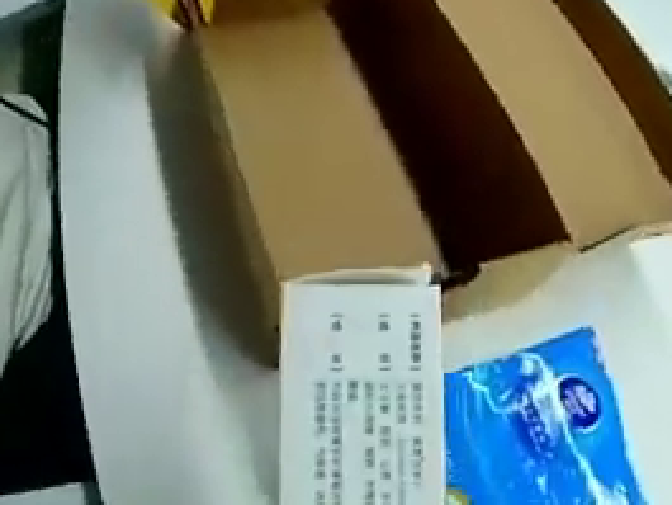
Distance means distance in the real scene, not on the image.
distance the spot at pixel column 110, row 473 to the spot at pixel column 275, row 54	319 millimeters.
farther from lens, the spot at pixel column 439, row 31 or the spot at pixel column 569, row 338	The spot at pixel column 439, row 31.
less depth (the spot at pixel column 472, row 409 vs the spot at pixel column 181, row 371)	The spot at pixel column 472, row 409.
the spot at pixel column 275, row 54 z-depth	399 millimeters.
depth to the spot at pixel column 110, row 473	252 millimeters.
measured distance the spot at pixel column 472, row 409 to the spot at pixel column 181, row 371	174 millimeters.
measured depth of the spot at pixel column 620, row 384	327 millimeters.
